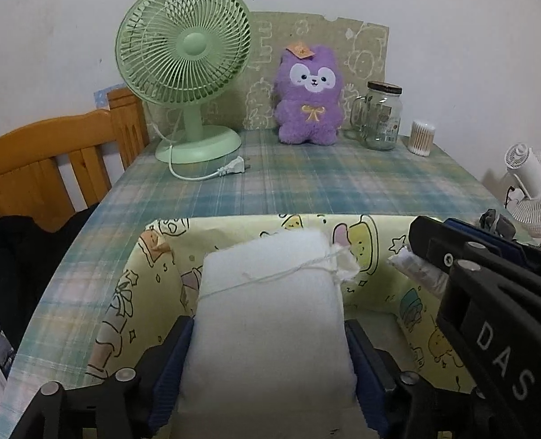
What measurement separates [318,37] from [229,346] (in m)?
0.618

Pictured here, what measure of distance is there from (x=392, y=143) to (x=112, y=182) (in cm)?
69.1

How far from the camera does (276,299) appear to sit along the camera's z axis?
0.348 ft

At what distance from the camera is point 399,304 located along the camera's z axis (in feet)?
0.637

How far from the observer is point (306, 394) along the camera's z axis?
80 mm

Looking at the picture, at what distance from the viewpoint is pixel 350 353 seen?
9.1cm

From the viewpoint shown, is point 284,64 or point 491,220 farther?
point 284,64

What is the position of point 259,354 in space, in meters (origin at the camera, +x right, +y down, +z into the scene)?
(-0.004, 0.048, 0.090)

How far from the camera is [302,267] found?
0.382ft

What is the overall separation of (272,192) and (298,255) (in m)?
0.264

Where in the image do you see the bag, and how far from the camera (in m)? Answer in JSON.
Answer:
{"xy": [419, 270], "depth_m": 0.122}

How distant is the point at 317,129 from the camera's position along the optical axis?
51.5cm

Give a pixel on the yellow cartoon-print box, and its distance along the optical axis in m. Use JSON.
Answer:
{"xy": [155, 245], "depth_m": 0.151}

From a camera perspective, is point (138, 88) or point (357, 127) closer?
point (138, 88)

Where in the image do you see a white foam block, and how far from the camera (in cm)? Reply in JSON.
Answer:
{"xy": [269, 326], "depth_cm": 9.7}

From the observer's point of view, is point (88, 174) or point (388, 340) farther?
point (88, 174)

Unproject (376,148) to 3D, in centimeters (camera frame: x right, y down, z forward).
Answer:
(21.9, -15.1, 53.4)

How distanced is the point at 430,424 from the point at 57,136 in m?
0.804

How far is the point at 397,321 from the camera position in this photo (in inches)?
7.68

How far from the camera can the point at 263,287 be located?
0.111 m
